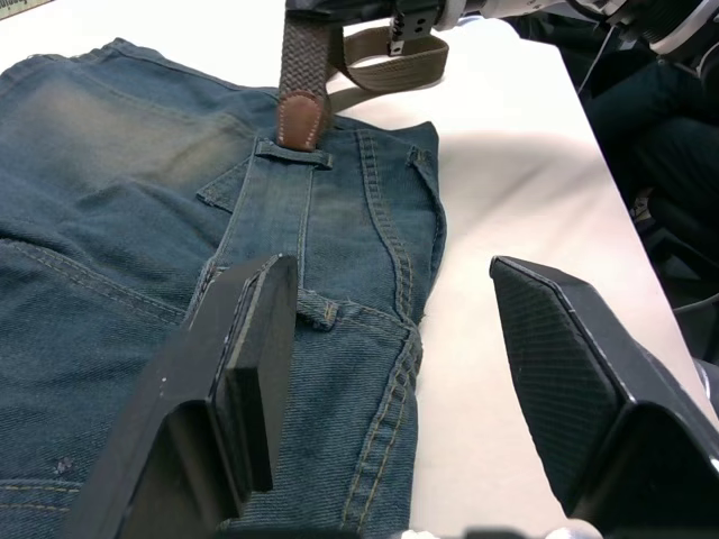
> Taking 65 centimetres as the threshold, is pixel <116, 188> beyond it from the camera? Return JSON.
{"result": false}
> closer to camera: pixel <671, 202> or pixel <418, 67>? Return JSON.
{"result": "pixel <418, 67>"}
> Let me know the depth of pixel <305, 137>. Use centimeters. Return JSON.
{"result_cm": 30.4}
